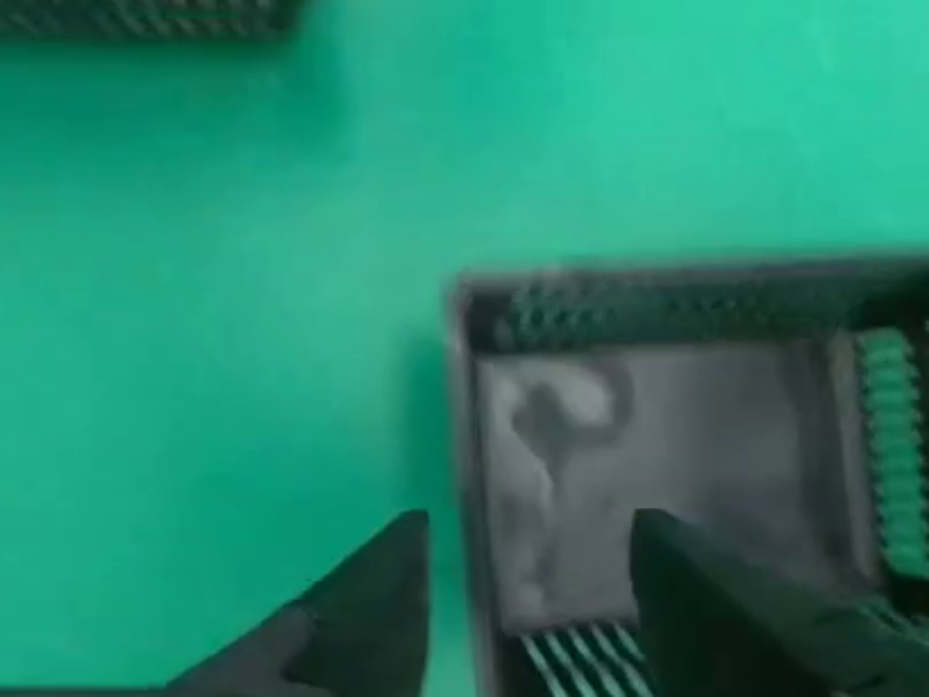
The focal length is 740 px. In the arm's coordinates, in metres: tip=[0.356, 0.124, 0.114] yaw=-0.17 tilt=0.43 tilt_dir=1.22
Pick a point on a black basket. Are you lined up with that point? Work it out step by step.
Black basket: at (777, 398)
Spot straight below the gripper: (462, 496)
Offset right in the image ≈ 0.104 m
Offset up in the image ≈ 0.032 m
Image right, in the arm's axes = (cos(yaw), sin(yaw)) = (cos(-0.17), sin(-0.17)) = (0.986, -0.169)
Image up, in the arm's axes = (-sin(yaw), cos(yaw)) = (0.169, 0.986)
Move = offset right × image right + offset up × image up = 0.104 × (0.986, -0.169) + 0.032 × (0.169, 0.986) = (0.108, 0.014) m
Target = tip + move = (0.356, 0.124) + (0.108, 0.014) = (0.464, 0.138) m
Length of the move = √(0.108² + 0.014²) = 0.109 m
Lined up (within 0.02 m)? 0.109 ≥ 0.02, so no
